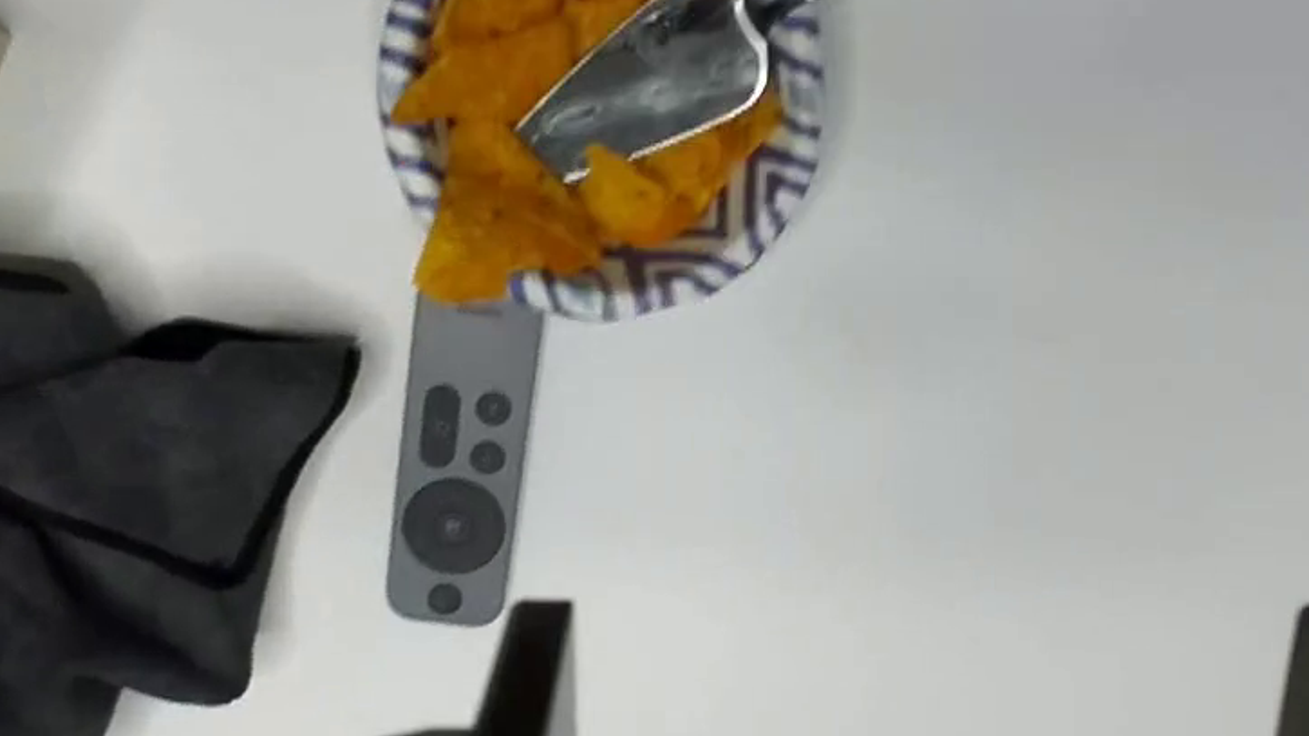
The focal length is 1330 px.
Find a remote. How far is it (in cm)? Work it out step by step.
Location: (458, 469)
Edges: (400, 454), (524, 469)
Size in pixels = sqrt((524 - 400)**2 + (469 - 454)**2) = 125 px
True size ~ 4.8 cm
Distance = focal length * true size / size in pixels = 1330 * 4.8 / 125 = 51.1 cm
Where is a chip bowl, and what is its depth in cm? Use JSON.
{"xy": [503, 80], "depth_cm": 43.9}
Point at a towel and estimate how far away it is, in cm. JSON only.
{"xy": [71, 514], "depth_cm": 45.6}
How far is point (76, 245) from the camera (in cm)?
48.0
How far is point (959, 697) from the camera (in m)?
0.573
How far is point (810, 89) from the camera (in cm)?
45.8
